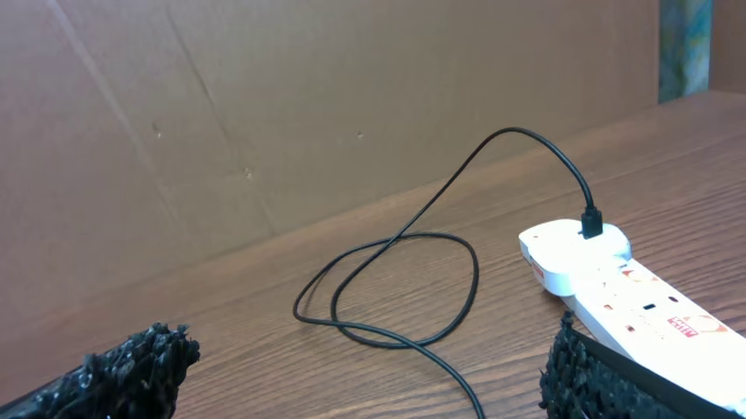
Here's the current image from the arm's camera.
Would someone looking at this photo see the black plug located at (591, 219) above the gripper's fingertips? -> yes
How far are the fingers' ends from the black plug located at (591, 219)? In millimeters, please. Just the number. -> 262
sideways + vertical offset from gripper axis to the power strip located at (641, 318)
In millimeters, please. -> 184 to the right and 103 down
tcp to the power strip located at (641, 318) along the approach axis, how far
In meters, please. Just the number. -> 0.130
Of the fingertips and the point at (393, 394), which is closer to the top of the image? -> the fingertips
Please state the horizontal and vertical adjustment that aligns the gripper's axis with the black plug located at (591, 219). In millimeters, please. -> 170 to the right and 58 down
